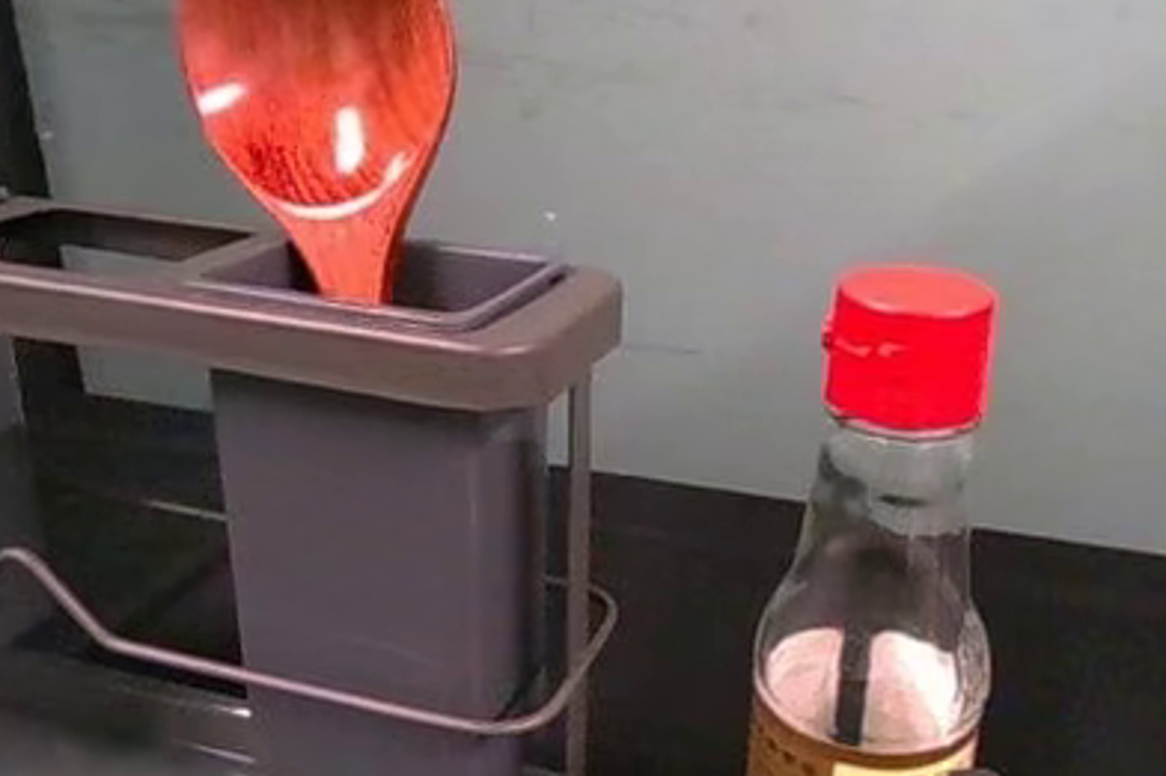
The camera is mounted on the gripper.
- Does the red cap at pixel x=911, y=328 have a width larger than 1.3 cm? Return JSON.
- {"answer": true}
